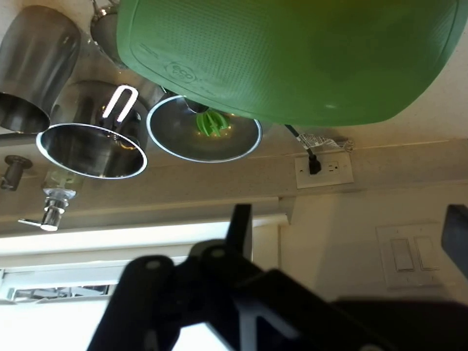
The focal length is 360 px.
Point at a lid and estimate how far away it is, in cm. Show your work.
Location: (296, 64)
Edges: (125, 63), (446, 63)
Size in the image = 446 - 125 = 321 px
Physical size ≈ 26.2 cm
Depth = focal length · physical size / size in the image = 360 · 26.2 / 321 = 29.4 cm
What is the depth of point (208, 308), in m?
0.117
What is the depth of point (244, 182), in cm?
79.6
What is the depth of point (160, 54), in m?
0.281
